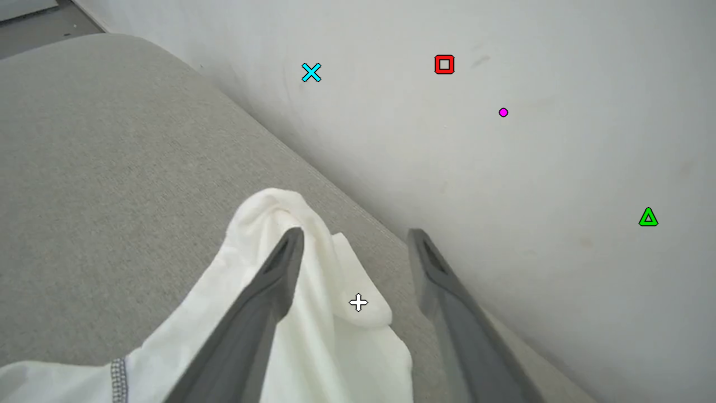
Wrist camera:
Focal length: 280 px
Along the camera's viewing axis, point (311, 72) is 12 in out.
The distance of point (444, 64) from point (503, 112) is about 2 in.
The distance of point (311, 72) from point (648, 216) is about 13 in.
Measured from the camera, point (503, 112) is 8 in away.
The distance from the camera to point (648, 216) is 7 in.
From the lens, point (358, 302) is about 8 in away.
